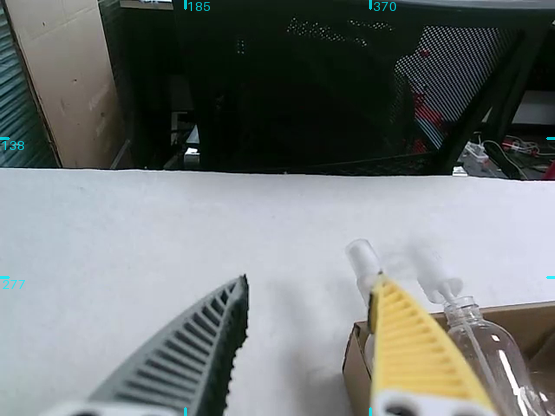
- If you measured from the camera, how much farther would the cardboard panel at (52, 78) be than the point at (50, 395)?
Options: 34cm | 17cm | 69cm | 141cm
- 69cm
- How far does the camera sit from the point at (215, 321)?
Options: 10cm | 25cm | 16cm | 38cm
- 10cm
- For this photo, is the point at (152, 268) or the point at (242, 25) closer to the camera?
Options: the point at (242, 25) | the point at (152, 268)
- the point at (152, 268)
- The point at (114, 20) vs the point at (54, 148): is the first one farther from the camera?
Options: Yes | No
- Yes
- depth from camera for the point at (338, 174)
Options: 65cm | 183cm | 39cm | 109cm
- 65cm
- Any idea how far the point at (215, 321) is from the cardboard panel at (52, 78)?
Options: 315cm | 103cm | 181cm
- 103cm
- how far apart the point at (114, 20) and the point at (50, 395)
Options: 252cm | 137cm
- 137cm
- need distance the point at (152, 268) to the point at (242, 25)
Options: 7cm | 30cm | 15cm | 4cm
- 30cm
